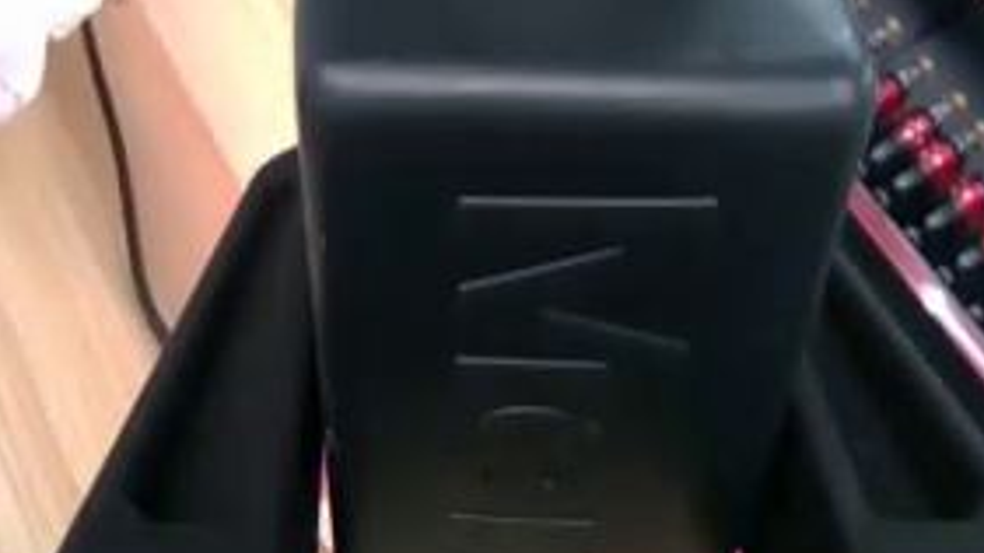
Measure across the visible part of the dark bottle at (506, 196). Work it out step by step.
Real size ≈ 3.4 cm
Opposite edges: (306, 196), (845, 196)
Apparent size = 845 - 306 = 539 px
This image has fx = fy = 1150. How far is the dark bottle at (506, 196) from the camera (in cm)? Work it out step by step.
Distance = focal length · real size / apparent size = 1150 · 3.4 / 539 = 7.3 cm
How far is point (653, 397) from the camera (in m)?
0.083
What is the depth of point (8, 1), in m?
0.360
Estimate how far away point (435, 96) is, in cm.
6.8
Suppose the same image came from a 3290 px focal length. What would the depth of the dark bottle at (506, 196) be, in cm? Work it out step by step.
Distance = focal length · real size / apparent size = 3290 · 3.4 / 539 = 20.8 cm
